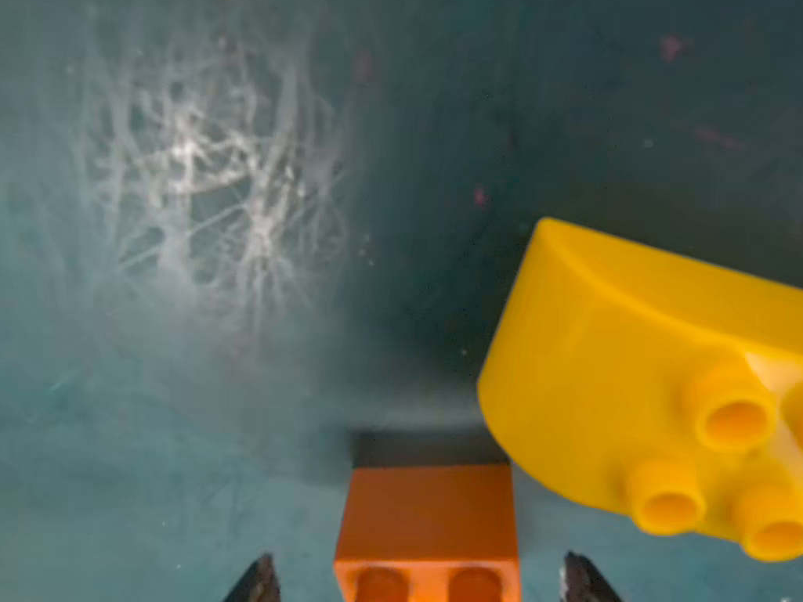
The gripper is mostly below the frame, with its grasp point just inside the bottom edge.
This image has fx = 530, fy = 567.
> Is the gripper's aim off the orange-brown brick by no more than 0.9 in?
yes
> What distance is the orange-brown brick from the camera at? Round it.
By my estimate, the orange-brown brick is 4 in from the camera.
